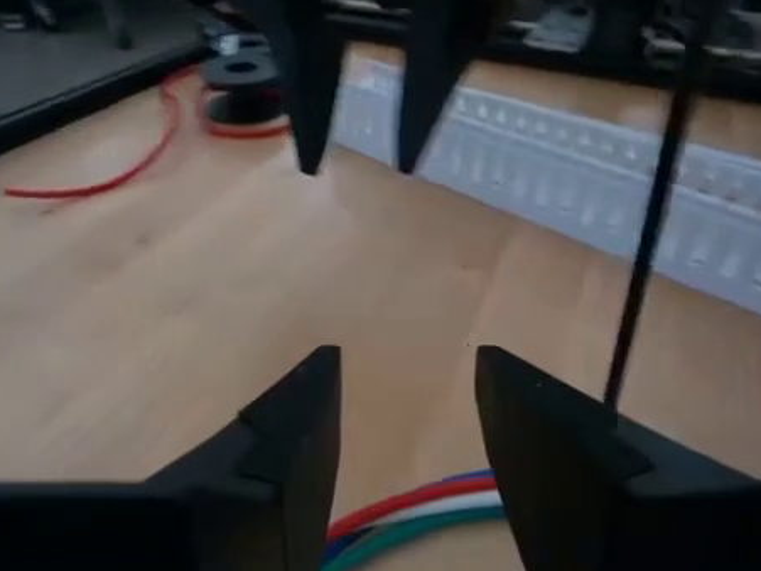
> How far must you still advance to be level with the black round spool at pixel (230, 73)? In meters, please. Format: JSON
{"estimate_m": 0.352}
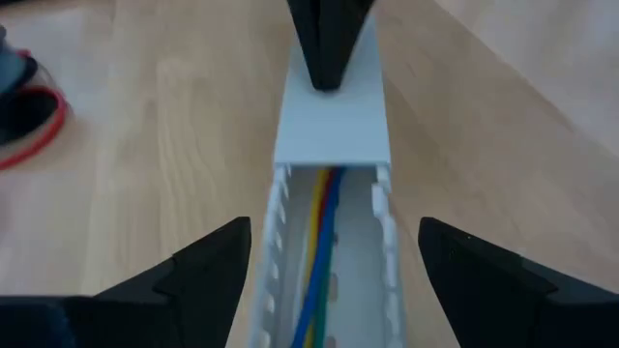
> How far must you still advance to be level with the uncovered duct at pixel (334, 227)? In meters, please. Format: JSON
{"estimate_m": 0.051}
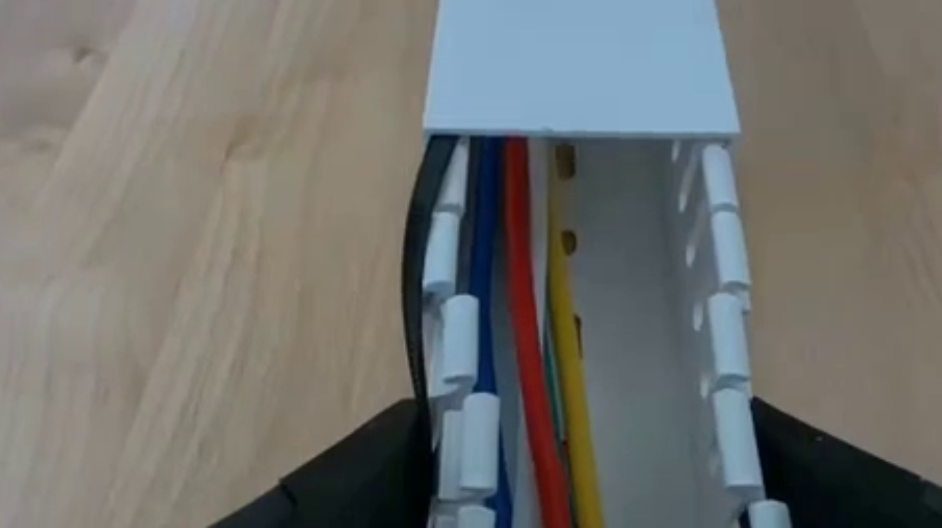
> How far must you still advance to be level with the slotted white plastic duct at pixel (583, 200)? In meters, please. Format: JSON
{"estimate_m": 0.065}
